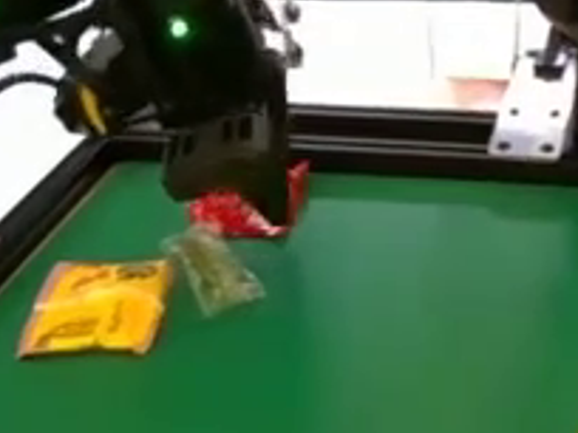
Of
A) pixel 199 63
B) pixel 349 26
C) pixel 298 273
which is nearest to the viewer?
pixel 199 63

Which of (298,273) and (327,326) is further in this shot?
(298,273)

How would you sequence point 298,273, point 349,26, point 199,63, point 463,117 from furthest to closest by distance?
point 349,26 → point 463,117 → point 298,273 → point 199,63

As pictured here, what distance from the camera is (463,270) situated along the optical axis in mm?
545

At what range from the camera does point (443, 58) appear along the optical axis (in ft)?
9.597

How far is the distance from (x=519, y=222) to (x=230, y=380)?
0.704 ft

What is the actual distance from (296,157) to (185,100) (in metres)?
0.173

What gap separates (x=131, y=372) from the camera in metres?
0.508

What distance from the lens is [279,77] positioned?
55.2 cm

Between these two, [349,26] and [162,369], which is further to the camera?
[349,26]

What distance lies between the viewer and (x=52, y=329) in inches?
21.28

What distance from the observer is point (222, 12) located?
0.494 meters

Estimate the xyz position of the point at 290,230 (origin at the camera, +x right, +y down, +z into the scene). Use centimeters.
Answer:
(0.3, 1.0, 60.7)

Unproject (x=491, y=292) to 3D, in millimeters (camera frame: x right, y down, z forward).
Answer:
(116, 43, 521)

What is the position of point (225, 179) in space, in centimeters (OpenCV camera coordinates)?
(-2.9, -1.7, 47.6)

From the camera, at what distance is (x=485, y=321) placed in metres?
0.499

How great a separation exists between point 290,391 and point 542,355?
0.133 metres

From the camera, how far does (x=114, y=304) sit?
21.49 inches

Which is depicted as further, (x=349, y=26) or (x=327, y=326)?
(x=349, y=26)

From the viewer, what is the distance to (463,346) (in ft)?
1.584

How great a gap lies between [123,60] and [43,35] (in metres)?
0.043

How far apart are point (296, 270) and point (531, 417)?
7.45 inches

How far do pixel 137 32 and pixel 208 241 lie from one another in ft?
0.489
